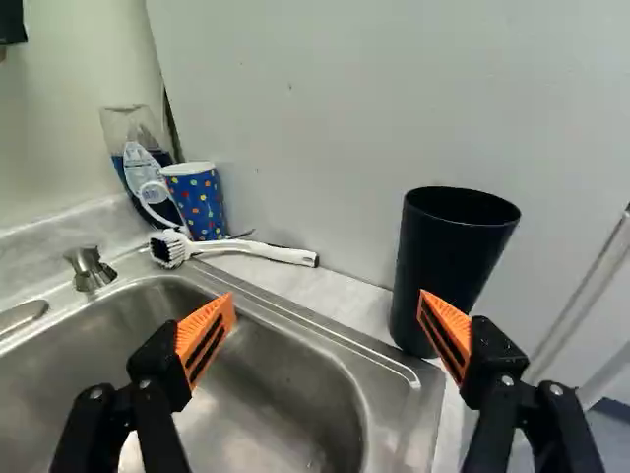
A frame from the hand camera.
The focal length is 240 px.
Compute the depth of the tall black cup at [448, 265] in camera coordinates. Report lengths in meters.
about 0.186 meters

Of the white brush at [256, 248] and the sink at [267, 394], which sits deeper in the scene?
the white brush

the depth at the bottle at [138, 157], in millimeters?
about 397 millimeters

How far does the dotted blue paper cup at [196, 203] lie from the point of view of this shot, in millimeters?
about 407 millimeters

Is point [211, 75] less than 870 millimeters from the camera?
yes

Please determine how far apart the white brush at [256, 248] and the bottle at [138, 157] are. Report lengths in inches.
about 9.9 inches

